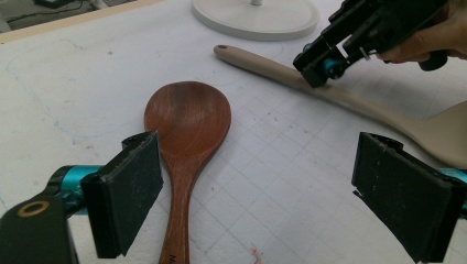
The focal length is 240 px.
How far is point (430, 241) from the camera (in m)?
0.063
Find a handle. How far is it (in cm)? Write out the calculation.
Location: (240, 57)
Opposite edges: (215, 48), (412, 126)
Size in pixels = sqrt((412 - 215)^2 + (126 - 48)^2) = 212 px
Physical size ≈ 22.2 cm
Distance from the camera = focal length * physical size / size in pixels = 240 * 22.2 / 212 = 25.1 cm
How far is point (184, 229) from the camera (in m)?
0.145
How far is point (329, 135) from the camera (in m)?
0.223
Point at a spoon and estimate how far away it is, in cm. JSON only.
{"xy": [187, 112], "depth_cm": 21.9}
